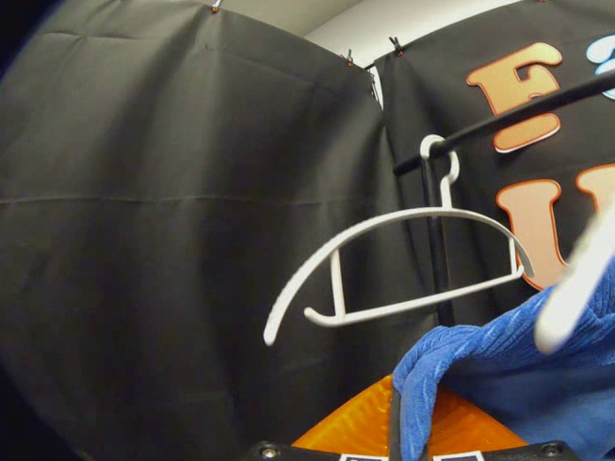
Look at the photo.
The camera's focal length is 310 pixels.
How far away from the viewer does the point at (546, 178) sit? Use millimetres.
Roughly 515 millimetres.
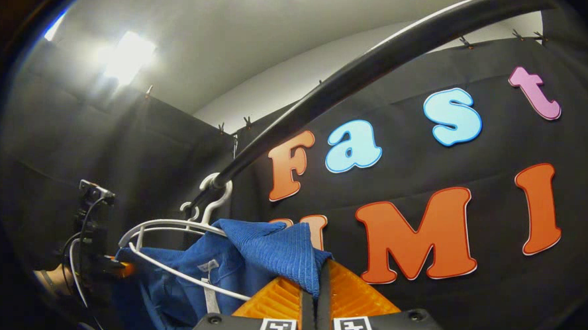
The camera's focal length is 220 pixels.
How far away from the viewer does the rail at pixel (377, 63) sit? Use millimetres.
Roughly 101 millimetres.
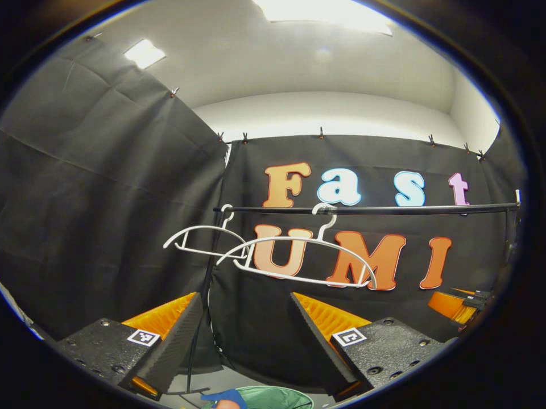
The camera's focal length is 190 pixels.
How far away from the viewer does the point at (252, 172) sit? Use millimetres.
Roughly 1211 millimetres.
